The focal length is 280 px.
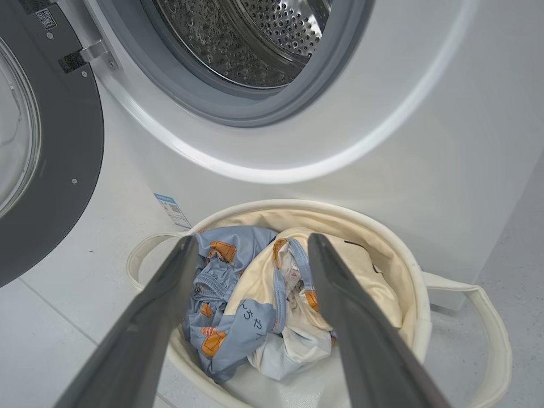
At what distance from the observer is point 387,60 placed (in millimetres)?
238

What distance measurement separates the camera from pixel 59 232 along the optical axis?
14.85 inches

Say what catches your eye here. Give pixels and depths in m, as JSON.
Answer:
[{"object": "clothes", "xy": [235, 297], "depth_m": 0.313}]

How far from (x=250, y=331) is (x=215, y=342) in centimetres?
4.3

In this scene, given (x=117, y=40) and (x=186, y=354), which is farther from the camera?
(x=117, y=40)

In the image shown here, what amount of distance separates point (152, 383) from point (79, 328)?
2.185ft

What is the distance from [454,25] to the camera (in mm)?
190

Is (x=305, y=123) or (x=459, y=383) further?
(x=459, y=383)

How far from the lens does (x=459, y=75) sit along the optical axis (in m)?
0.208

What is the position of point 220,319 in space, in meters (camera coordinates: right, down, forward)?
(-0.057, 0.127, 0.303)

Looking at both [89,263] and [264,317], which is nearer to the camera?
[264,317]

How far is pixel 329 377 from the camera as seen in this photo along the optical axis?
292 millimetres

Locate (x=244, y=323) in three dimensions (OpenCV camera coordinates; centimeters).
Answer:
(-2.8, 11.8, 27.3)

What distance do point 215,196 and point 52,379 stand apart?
46.8 cm

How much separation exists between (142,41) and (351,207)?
354 millimetres

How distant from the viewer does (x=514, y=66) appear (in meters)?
0.189

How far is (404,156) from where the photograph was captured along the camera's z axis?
274 mm

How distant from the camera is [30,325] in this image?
1.954 ft
